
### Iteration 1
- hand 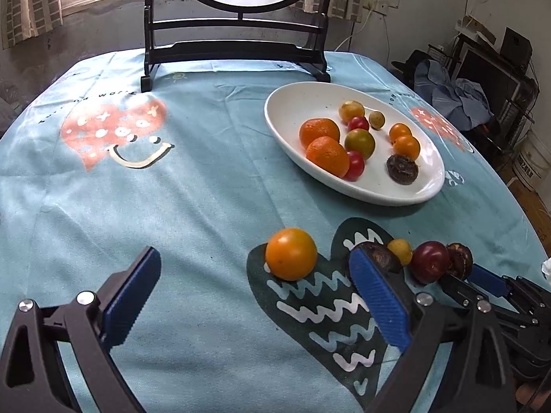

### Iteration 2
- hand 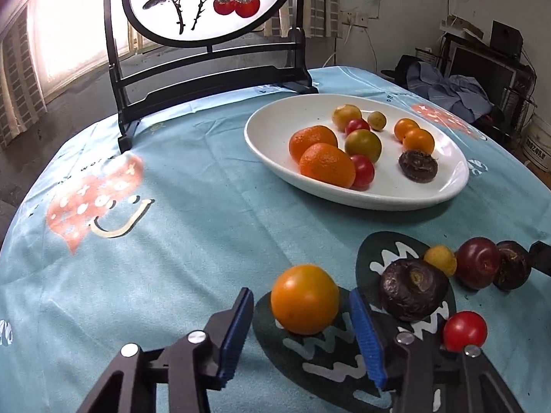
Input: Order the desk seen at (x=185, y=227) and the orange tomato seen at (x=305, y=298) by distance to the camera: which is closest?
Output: orange tomato
